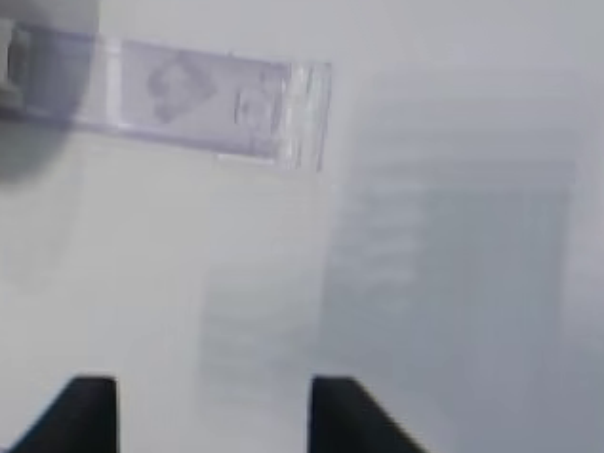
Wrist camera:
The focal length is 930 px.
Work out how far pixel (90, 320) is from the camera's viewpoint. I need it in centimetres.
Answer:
32.3cm.
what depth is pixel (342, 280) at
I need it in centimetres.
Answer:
33.2cm.
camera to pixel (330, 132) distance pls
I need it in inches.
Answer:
13.0in.
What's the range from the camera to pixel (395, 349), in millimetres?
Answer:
333mm.
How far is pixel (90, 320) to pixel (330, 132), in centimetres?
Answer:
10.8cm.
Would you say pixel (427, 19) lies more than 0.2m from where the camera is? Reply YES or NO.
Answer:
YES.
